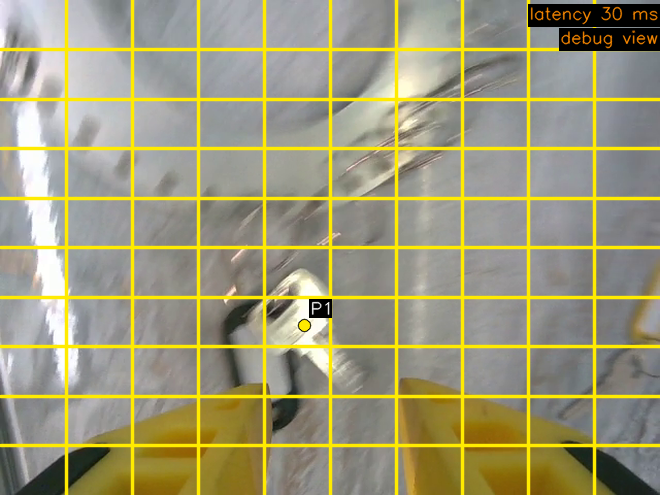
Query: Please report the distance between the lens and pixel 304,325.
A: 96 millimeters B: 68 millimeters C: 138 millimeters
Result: C
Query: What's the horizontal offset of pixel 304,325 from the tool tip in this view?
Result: Left by 10 millimeters.
